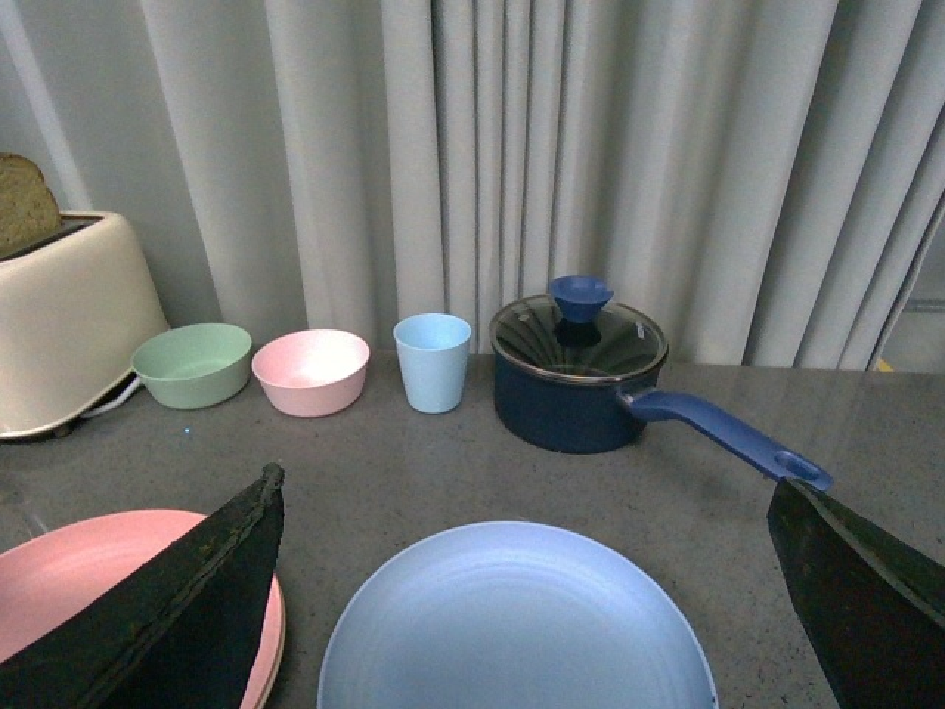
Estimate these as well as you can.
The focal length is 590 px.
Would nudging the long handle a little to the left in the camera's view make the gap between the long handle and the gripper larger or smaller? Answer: smaller
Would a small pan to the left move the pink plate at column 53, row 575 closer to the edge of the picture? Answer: no
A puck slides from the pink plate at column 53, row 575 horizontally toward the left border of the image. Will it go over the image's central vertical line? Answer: no
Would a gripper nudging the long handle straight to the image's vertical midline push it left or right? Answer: left
